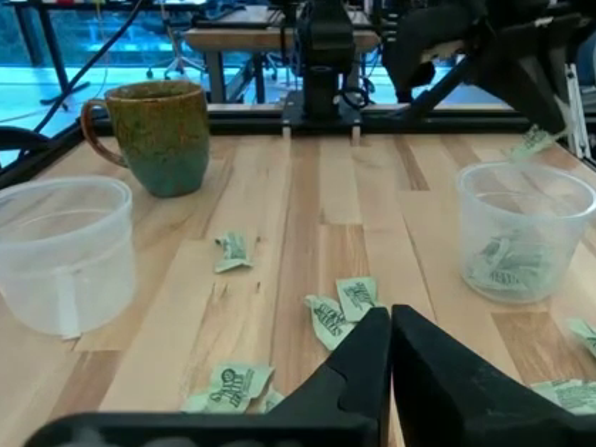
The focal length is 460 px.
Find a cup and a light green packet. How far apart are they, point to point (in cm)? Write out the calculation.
Cup: pixel (157, 108), depth: about 46.9 cm
Light green packet: pixel (232, 242), depth: about 45.1 cm
Difference across the image: about 16.0 cm
Depth difference = 46.9 - 45.1 = 1.8 cm
Distance = sqrt(difference across the image^2 + depth difference^2) = sqrt(16.0^2 + 1.8^2) = 16.1 cm
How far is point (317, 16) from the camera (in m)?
0.650
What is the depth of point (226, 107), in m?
0.819
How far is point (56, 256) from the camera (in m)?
0.293
